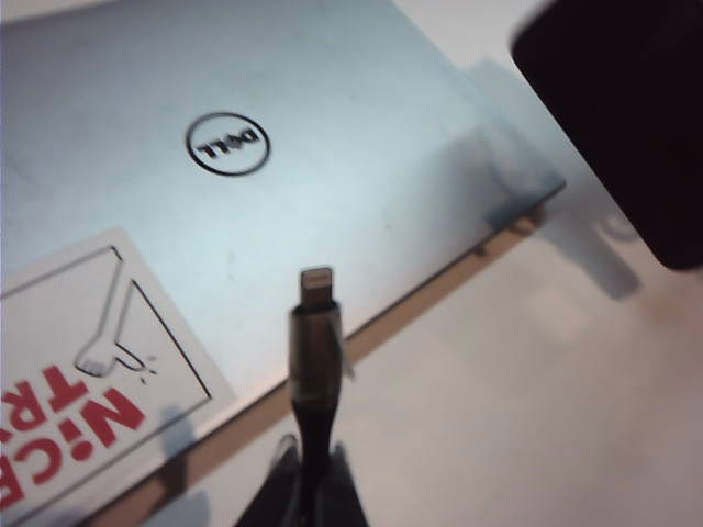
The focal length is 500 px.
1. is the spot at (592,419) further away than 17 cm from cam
yep
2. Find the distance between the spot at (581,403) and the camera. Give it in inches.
9.9 in
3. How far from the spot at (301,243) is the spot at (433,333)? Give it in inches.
3.1 in
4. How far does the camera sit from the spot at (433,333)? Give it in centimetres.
24.8 cm
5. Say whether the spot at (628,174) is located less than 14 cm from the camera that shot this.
nope
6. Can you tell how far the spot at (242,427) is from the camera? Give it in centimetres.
20.4 cm
